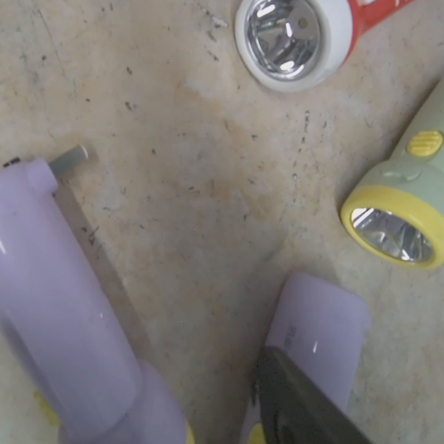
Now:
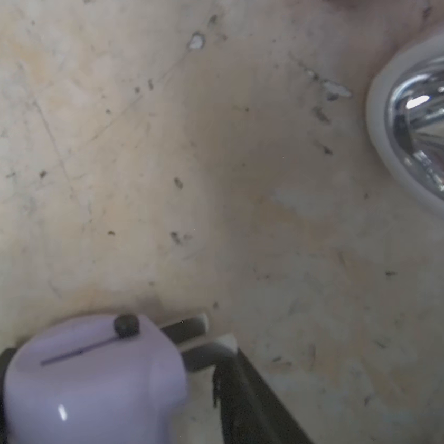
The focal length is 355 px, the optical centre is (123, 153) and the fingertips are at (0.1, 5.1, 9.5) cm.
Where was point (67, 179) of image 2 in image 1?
[59, 62]
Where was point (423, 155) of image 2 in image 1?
[264, 53]
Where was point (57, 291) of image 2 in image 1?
[53, 137]
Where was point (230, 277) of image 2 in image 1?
[162, 134]
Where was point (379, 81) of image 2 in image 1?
[240, 11]
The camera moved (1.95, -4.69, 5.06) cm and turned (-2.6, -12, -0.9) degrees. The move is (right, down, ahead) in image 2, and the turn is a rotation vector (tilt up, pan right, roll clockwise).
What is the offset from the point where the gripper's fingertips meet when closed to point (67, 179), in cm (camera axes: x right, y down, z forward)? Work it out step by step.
Same point in image 1: (59, 62)
Lens distortion: small, but non-square pixels can throw off triangulation
Depth ≈ 9.2 cm
Right of the camera = (x − centre x) × depth / focal length = (67 − 123) × 9.2 / 355 = -1.5 cm
Down from the camera = (y − centre y) × depth / focal length = (179 − 153) × 9.2 / 355 = 0.7 cm
From the fingertips = (right, down, depth) − fingertips = (-1.5, 0.7, 9.2) − (0.1, 5.1, 9.5) = (-1.6, -4.4, -0.3) cm
Would the fingertips close on that exact spot? no
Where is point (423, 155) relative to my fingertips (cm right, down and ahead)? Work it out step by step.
Same point in image 1: (264, 53)
Lens distortion: small, but non-square pixels can throw off triangulation
Depth ≈ 8.7 cm
Right of the camera = (x − centre x) × depth / focal length = (423 − 123) × 8.7 / 355 = 7.4 cm
Down from the camera = (y − centre y) × depth / focal length = (155 − 153) × 8.7 / 355 = 0.0 cm
From the fingertips = (right, down, depth) − fingertips = (7.4, 0.0, 8.7) − (0.1, 5.1, 9.5) = (7.3, -5.1, -0.8) cm
Would the fingertips close on that exact spot? no
